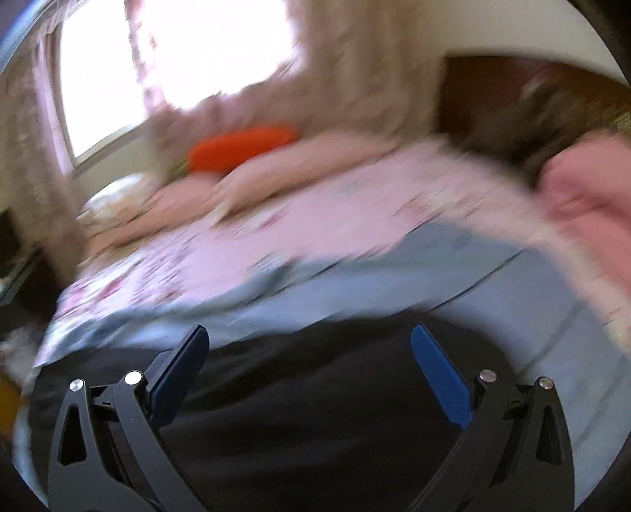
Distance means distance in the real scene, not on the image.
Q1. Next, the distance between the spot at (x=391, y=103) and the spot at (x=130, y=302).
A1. 1.35 meters

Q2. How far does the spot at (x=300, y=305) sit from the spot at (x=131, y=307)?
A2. 0.36 meters

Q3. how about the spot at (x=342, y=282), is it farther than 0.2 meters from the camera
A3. yes

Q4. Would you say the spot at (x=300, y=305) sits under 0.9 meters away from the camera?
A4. yes

